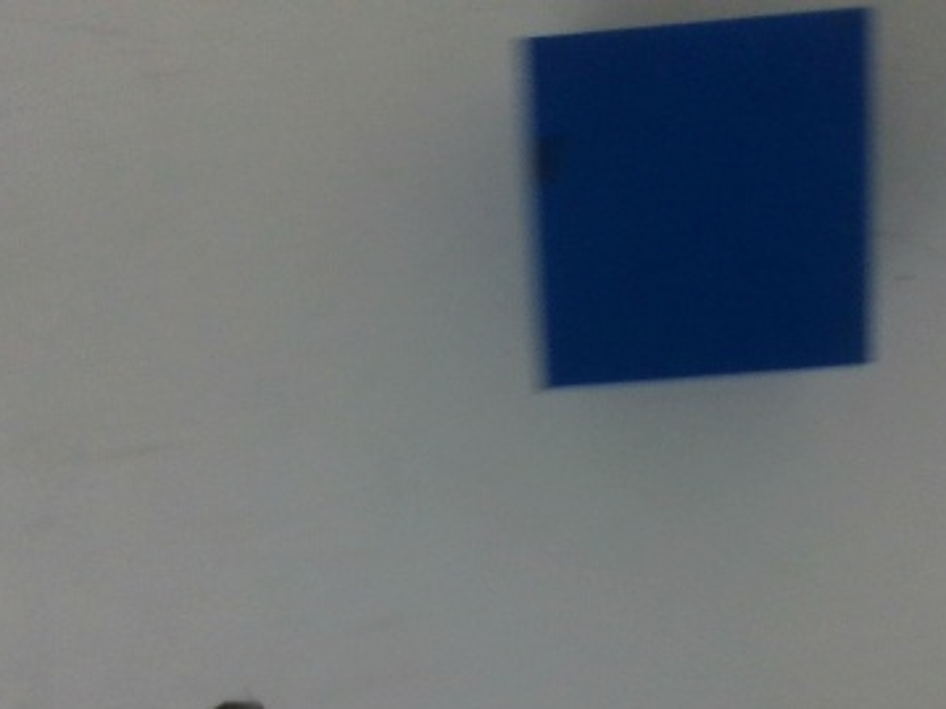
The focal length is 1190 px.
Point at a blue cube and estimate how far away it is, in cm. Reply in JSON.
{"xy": [696, 117], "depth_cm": 16.6}
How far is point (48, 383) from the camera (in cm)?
23.2
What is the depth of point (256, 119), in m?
0.221
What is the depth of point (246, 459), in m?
0.233
